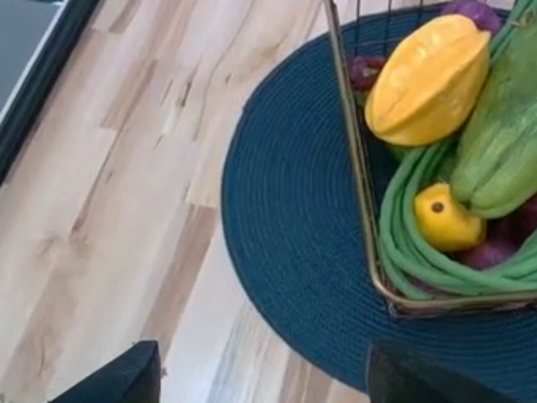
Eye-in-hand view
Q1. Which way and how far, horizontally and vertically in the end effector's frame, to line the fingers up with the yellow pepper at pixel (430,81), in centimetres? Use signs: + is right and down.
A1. (13.5, -6.1)

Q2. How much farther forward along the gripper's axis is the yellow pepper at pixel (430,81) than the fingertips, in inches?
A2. 10.7

